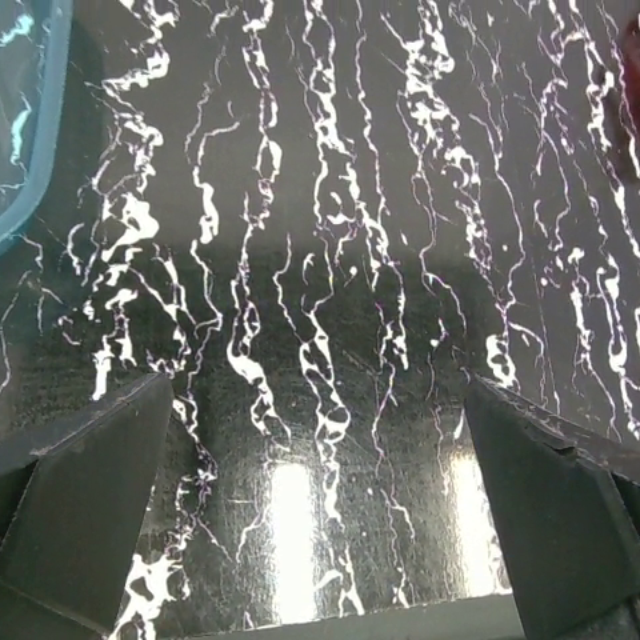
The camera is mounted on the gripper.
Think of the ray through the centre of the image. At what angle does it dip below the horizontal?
about 67 deg

